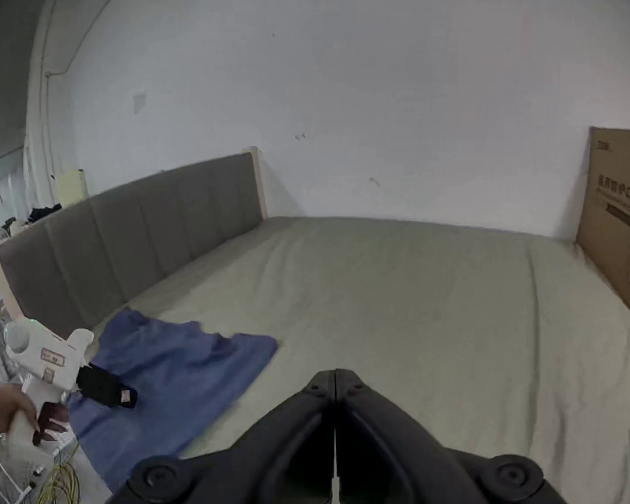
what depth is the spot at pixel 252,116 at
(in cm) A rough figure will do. 113
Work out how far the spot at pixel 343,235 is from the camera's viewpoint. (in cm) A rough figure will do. 92
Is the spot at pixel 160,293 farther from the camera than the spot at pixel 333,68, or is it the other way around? spot at pixel 333,68
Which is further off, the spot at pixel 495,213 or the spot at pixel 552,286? spot at pixel 495,213
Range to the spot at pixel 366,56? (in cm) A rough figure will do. 81
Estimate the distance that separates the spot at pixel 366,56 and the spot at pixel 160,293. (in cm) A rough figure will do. 114
